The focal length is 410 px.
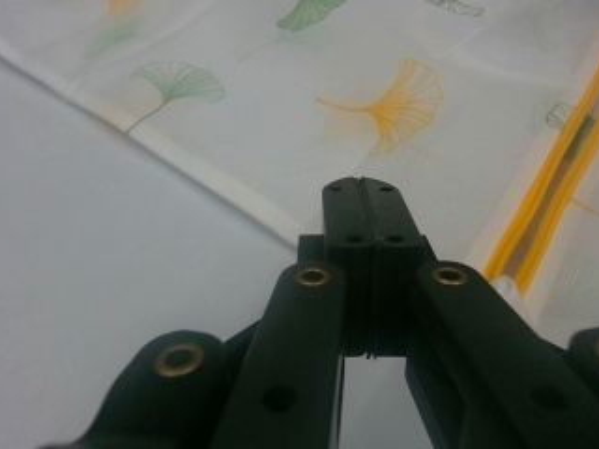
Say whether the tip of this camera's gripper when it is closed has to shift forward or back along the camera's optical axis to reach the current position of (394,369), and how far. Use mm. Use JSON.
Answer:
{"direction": "forward", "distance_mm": 27}

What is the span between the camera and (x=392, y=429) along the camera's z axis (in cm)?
12.3

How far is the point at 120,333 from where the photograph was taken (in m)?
0.15

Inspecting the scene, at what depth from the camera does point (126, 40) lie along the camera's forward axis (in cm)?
27.2

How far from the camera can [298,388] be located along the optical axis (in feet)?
0.15

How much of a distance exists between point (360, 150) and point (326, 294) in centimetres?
14.0

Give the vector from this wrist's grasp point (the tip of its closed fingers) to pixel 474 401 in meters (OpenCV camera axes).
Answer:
(0.009, 0.027, -0.058)

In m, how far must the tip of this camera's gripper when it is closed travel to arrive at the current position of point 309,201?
0.07

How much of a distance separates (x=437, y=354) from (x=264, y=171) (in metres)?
0.14

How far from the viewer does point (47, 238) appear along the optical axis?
18.5 cm

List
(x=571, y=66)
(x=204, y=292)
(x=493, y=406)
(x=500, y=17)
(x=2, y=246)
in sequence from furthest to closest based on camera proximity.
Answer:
(x=500, y=17) > (x=571, y=66) > (x=2, y=246) > (x=204, y=292) > (x=493, y=406)

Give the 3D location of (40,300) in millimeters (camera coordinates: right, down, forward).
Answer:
(-101, 30, 167)

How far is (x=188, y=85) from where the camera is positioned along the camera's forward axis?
0.777 feet

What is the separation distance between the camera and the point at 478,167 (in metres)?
0.18

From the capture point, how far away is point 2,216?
0.645 feet

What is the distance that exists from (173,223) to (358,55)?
14.1 centimetres

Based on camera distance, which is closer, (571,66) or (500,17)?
(571,66)

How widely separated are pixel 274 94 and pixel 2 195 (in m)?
0.14

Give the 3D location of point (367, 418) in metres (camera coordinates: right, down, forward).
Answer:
(0.022, 0.061, 0.126)

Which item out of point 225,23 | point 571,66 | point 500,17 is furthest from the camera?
point 225,23

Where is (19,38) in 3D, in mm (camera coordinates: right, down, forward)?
(-189, -126, 289)

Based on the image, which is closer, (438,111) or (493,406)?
(493,406)

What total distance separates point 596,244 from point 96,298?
0.20m

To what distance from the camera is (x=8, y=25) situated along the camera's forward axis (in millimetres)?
300

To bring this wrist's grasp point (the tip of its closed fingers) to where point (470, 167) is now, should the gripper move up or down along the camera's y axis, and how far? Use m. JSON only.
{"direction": "up", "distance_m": 0.021}

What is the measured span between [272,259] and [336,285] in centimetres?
10.2
